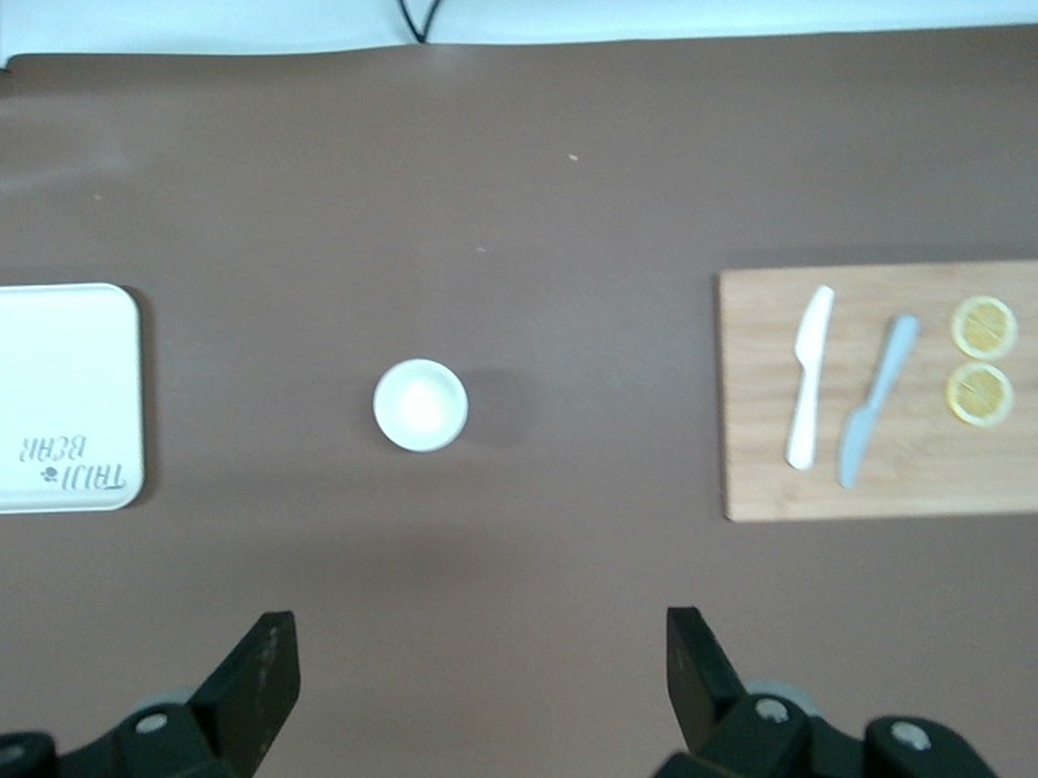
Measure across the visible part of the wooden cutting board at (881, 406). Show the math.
Physical size ≈ 23.8 cm
Endpoints: (877, 266), (885, 516)
Apparent size = √((885 − 877)² + (516 − 266)²) = 250 px
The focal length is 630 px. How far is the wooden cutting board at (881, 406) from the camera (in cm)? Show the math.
Depth = focal length × physical size ÷ apparent size = 630 × 23.8 ÷ 250 = 60.0 cm
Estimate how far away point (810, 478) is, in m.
0.594
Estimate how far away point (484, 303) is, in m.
0.609
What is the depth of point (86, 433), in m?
0.611
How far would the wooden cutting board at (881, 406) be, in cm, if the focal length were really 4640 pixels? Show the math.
Depth = focal length × physical size ÷ apparent size = 4640 × 23.8 ÷ 250 = 441.7 cm
